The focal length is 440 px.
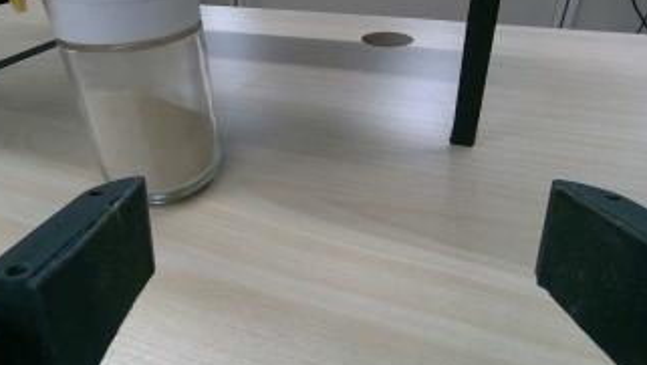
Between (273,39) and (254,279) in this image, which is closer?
(254,279)

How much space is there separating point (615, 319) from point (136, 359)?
163mm

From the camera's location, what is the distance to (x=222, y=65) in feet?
1.52

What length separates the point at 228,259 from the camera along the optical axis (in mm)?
221

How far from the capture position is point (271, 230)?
0.792 feet

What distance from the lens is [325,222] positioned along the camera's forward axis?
24.9cm

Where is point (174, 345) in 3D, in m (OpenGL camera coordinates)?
(-0.061, -0.067, -0.179)

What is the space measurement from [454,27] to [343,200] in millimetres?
409

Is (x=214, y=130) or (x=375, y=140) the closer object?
(x=214, y=130)

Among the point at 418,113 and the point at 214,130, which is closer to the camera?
the point at 214,130

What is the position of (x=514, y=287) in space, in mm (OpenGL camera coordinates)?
(89, -49, -211)

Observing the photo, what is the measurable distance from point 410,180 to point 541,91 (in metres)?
0.20

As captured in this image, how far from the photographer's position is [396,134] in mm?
338

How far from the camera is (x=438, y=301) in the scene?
0.20 metres

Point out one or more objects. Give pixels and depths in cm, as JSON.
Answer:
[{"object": "jar", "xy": [140, 75], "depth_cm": 21.2}]

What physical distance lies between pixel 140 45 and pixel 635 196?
0.29m

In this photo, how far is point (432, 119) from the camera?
1.174 ft

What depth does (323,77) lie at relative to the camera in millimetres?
434
